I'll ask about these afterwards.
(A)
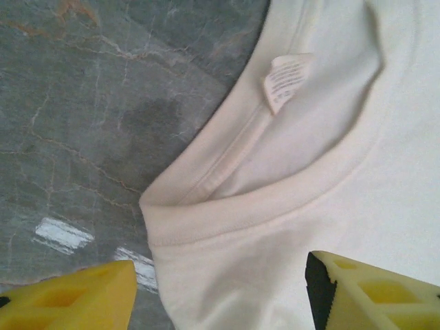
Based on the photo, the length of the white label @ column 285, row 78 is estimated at 3.4cm.
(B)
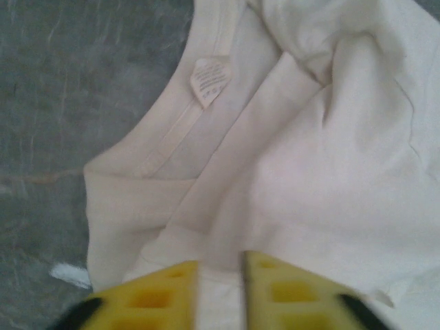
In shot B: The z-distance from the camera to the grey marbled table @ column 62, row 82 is 16.3cm.
